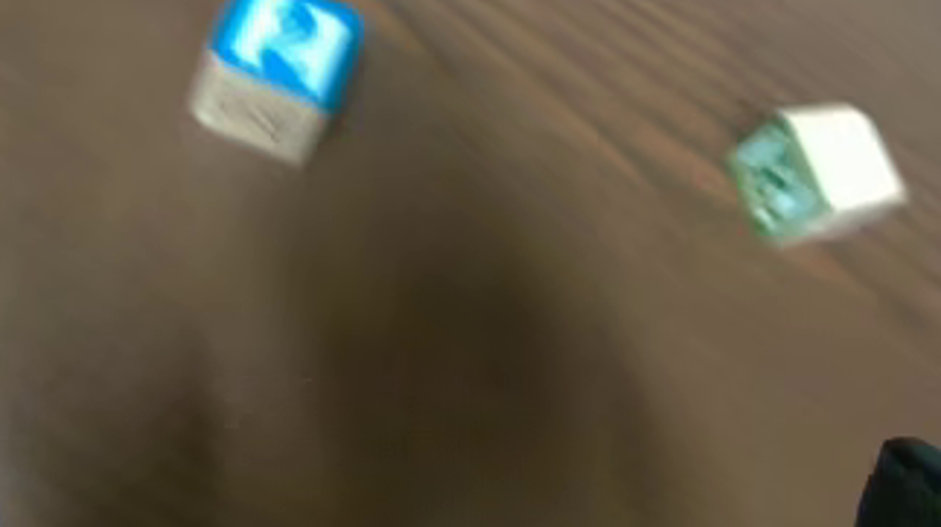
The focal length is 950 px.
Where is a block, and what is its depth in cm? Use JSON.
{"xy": [284, 42], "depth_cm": 22.2}
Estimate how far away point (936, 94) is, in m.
0.350
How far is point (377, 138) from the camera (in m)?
0.256
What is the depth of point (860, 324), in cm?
28.7
